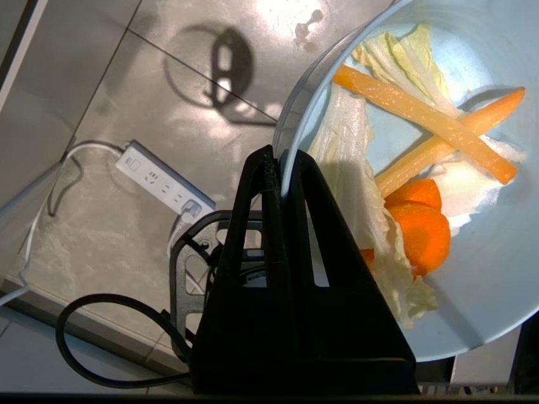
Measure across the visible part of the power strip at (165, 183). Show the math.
Physical size: about 6.2 cm
Endpoints: (156, 196), (175, 171)
Apparent size = sqrt((175 - 156)^2 + (196 - 171)^2) = 31 px
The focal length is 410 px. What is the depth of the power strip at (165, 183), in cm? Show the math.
Distance from the camera = focal length * physical size / apparent size = 410 * 6.2 / 31 = 82.0 cm
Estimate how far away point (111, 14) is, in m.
0.515
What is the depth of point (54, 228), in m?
0.873
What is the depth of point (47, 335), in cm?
88.7
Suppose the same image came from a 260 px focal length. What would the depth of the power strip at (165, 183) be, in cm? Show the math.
Distance from the camera = focal length * physical size / apparent size = 260 * 6.2 / 31 = 52.0 cm
